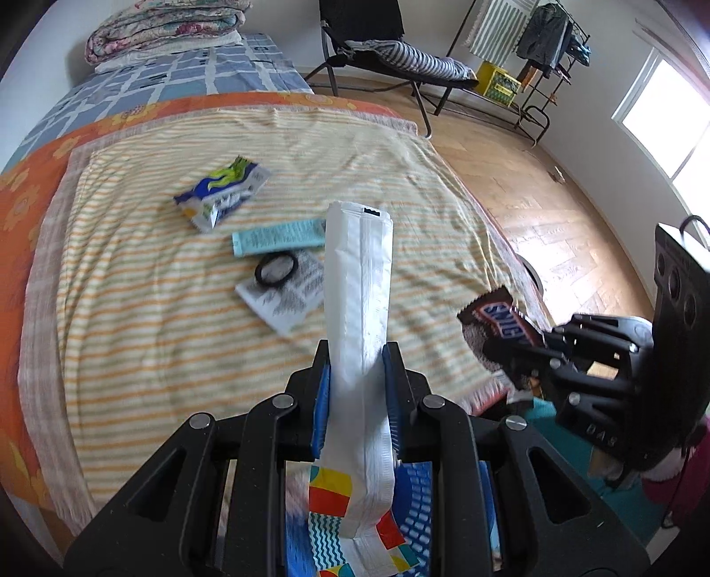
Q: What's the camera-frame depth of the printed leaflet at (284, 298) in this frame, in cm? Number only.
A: 22
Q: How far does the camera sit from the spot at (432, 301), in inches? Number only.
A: 11
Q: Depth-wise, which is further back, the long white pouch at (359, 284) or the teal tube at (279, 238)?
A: teal tube
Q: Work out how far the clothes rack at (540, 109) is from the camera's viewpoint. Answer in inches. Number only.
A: 75
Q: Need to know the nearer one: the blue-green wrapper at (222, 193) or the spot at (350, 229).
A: spot at (350, 229)
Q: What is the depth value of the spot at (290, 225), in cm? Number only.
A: 26
